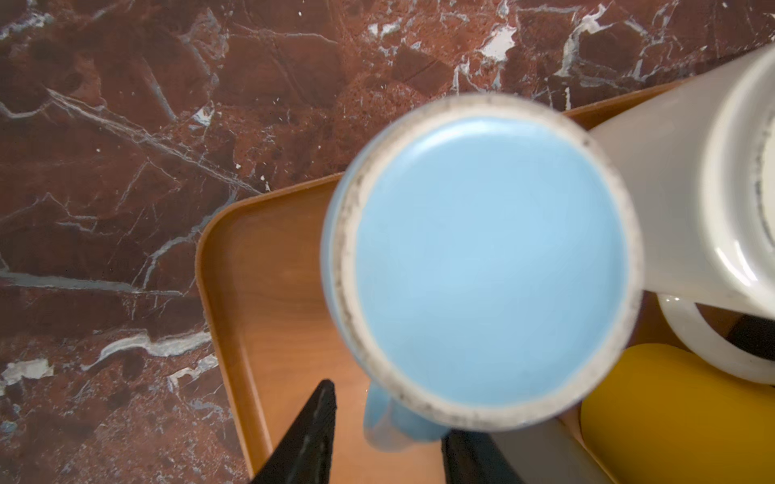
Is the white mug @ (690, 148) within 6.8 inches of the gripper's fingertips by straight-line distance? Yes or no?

Yes

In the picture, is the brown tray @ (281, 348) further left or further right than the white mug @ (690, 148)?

Left

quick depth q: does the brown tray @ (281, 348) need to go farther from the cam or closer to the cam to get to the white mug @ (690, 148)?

Closer

